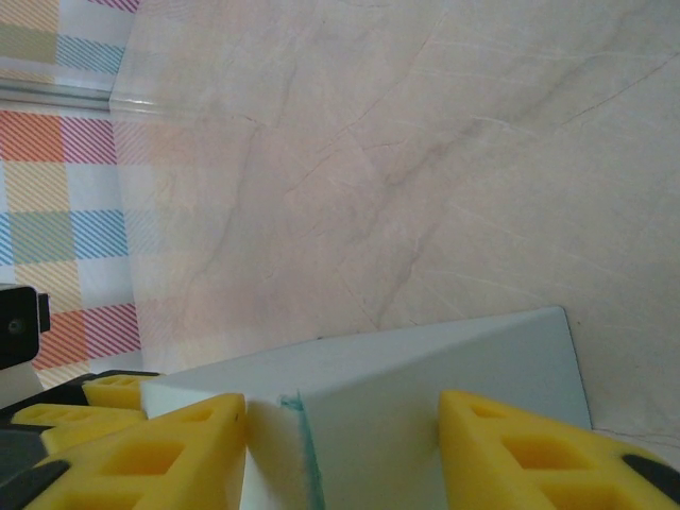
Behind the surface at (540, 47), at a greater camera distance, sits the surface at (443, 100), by 0.03 metres.
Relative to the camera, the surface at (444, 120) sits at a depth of 0.17 metres.
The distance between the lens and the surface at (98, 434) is 0.17 metres.
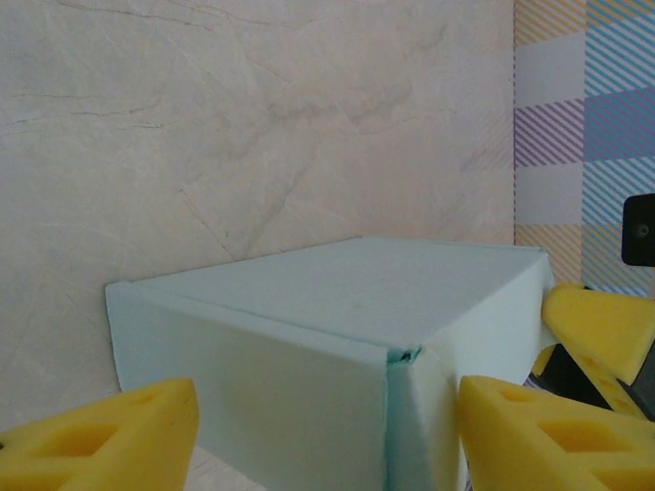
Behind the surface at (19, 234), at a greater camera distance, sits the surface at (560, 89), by 0.46 metres.
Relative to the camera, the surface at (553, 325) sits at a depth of 0.17 metres.
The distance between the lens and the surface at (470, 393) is 0.08 metres.
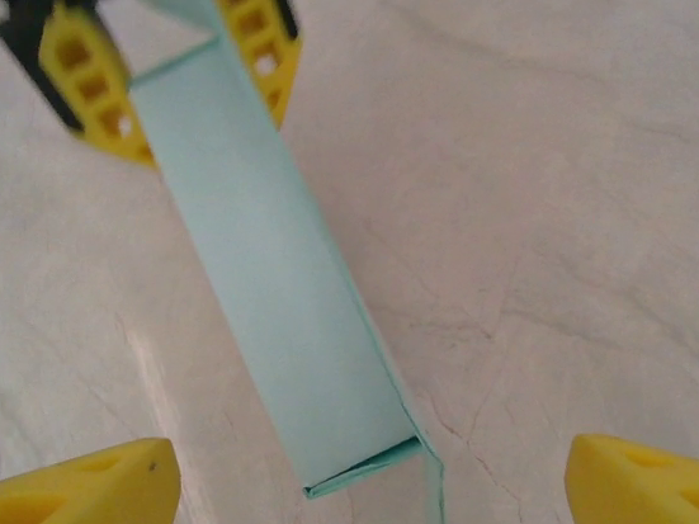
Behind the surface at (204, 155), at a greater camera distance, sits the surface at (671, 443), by 0.07 metres.
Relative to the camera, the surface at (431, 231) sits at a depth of 0.30 metres.
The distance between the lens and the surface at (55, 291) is 0.32 metres.
